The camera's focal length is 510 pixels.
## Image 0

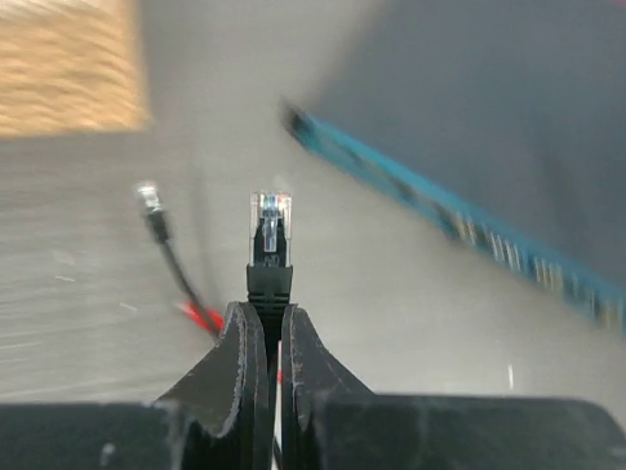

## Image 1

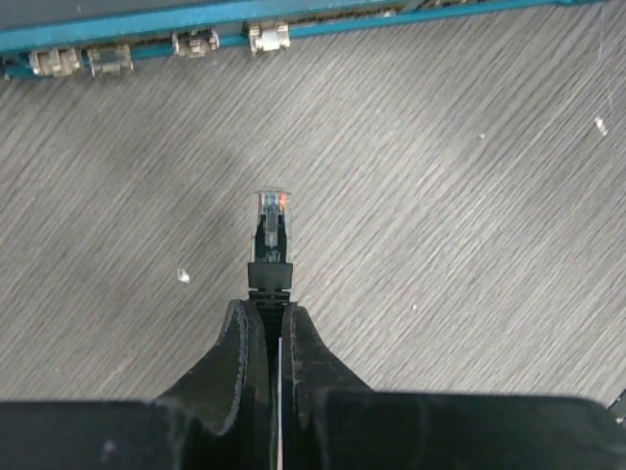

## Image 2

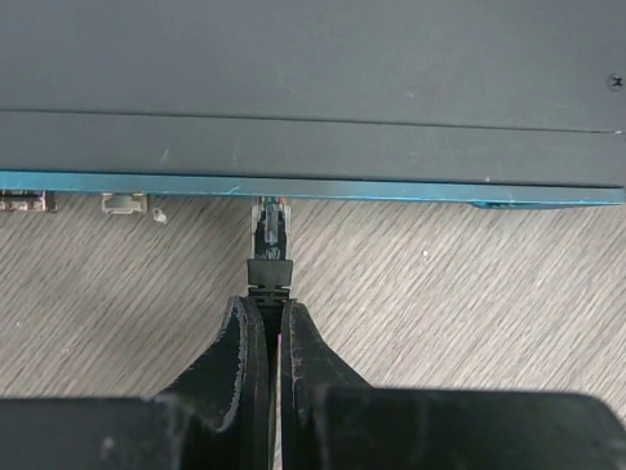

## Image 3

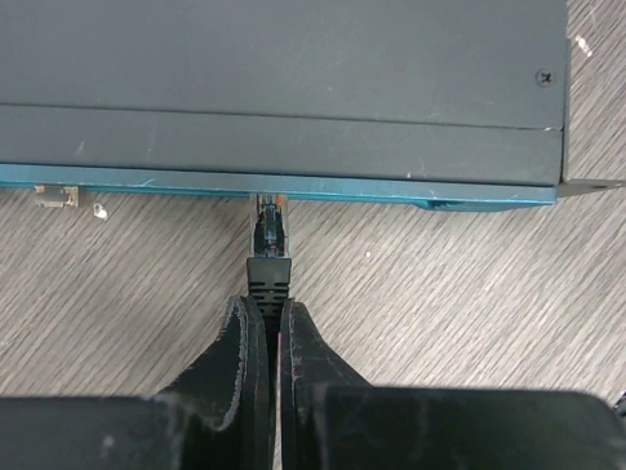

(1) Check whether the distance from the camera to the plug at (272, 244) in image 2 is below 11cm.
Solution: No.
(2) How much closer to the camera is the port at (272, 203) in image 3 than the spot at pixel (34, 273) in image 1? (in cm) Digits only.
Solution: 4.1
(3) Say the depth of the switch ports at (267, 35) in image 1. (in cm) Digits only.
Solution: 17.2
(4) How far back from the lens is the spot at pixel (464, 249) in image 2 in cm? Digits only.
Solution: 19.1
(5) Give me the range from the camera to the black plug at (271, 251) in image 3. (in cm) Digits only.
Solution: 14.2
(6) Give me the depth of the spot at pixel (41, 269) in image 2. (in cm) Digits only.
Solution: 16.9
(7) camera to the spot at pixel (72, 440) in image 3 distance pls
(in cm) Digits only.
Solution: 3.1
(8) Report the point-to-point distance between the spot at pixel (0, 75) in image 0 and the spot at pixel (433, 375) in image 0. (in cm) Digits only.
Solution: 38.0
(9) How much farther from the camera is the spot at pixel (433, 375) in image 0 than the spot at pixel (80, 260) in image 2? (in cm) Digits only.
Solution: 21.8
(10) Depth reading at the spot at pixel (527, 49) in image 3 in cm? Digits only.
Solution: 14.8
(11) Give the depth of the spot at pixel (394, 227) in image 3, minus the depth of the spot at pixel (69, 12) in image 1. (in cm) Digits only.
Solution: 4.4
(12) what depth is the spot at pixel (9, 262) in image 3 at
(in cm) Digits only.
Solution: 17.2
